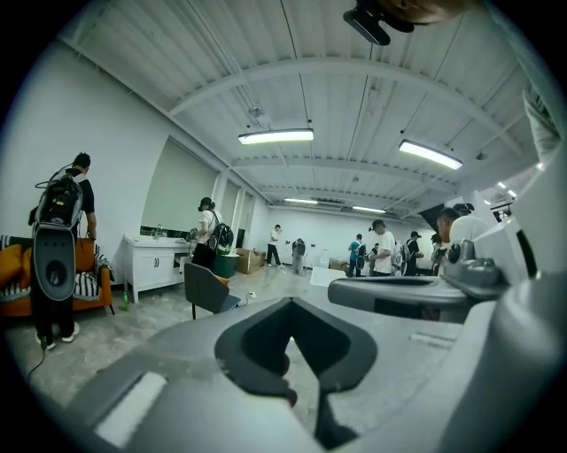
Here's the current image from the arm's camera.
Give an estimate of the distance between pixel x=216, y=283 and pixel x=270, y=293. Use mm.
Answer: 1808 mm.
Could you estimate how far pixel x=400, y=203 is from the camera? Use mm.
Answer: 3484 mm.
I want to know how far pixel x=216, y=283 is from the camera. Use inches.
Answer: 34.5 in.
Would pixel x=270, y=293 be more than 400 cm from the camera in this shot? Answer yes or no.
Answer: No.
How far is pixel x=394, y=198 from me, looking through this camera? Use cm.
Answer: 349.2 cm.
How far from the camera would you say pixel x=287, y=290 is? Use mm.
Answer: 2759 mm.
